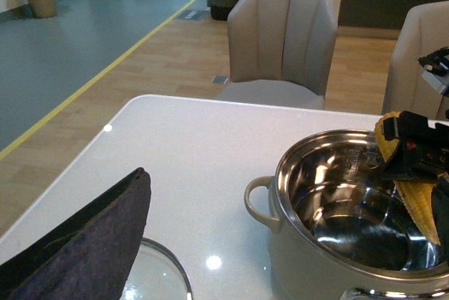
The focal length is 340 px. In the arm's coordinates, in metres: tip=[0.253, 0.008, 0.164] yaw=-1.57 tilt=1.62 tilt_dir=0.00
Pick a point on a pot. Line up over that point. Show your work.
Pot: pixel (302, 278)
Spot straight below the gripper: below the image
Error right in the image ≈ 0.045 m
Error up in the image ≈ 0.162 m
Image right, in the arm's axes = (cos(yaw), sin(yaw)) = (cos(-1.57), sin(-1.57)) = (0.001, -1.000)
Image up, in the arm's axes = (-sin(yaw), cos(yaw)) = (1.000, 0.001)
Move = error right * image right + error up * image up = 0.045 * (0.001, -1.000) + 0.162 * (1.000, 0.001) = (0.162, -0.045) m
New position = tip + move = (0.253, 0.008) + (0.162, -0.045) = (0.415, -0.037) m
Distance to move = sqrt(0.162^2 + (-0.045)^2) = 0.168 m
Lined up already (within 0.02 m)? 0.168 >= 0.02, so no
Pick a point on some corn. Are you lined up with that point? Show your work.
Corn: pixel (416, 204)
Spot straight below the gripper: below the image
Error right in the image ≈ 0.132 m
Error up in the image ≈ 0.144 m
Image right, in the arm's axes = (cos(yaw), sin(yaw)) = (cos(-1.57), sin(-1.57)) = (0.001, -1.000)
Image up, in the arm's axes = (-sin(yaw), cos(yaw)) = (1.000, 0.001)
Move = error right * image right + error up * image up = 0.132 * (0.001, -1.000) + 0.144 * (1.000, 0.001) = (0.144, -0.132) m
New position = tip + move = (0.253, 0.008) + (0.144, -0.132) = (0.397, -0.124) m
Distance to move = sqrt(0.144^2 + (-0.132)^2) = 0.195 m
Lined up (within 0.02 m)? 0.195 >= 0.02, so no
